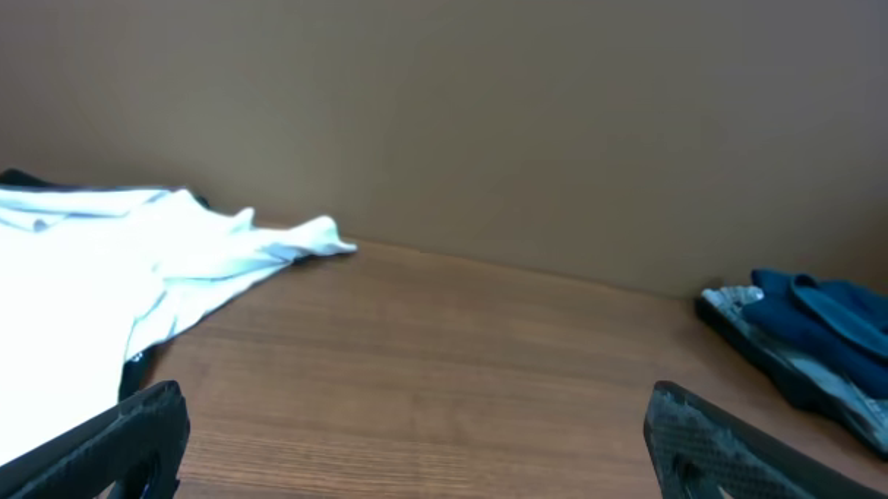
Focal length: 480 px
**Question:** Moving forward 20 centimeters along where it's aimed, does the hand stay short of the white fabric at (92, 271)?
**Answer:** yes

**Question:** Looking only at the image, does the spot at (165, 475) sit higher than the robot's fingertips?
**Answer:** no

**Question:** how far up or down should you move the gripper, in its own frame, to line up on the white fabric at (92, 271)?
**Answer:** 0.136 meters down

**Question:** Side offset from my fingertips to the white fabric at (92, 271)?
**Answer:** 0.287 meters left

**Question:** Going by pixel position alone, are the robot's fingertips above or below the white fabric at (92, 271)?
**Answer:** below

